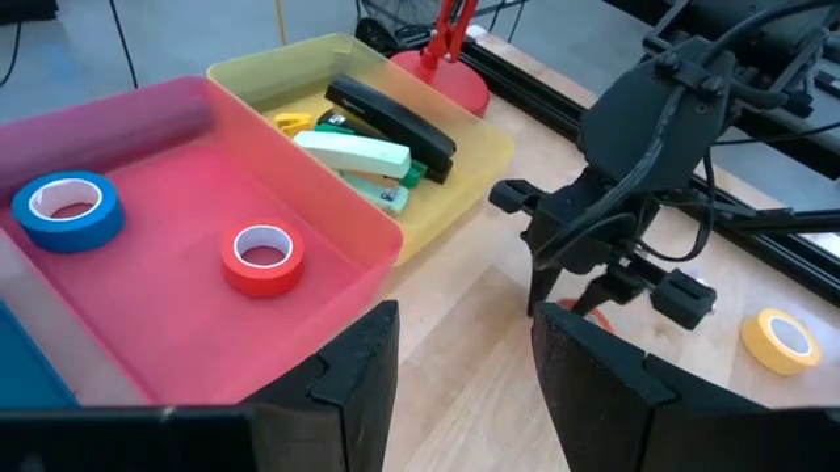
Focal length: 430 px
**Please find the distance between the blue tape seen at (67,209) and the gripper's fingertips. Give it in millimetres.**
Around 358 millimetres, I'd say.

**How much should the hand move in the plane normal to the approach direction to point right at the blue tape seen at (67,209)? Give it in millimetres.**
You'd move 285 millimetres left and 32 millimetres down.

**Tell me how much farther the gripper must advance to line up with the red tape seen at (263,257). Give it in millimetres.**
223 millimetres from the fingertips.

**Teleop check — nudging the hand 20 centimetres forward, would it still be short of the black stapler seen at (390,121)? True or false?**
true

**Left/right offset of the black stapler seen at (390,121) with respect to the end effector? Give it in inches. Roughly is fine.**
Around 2 inches left.

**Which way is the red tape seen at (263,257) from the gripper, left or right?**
My answer: left.

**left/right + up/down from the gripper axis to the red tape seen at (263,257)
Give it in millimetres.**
Shift 141 millimetres left and 75 millimetres down.

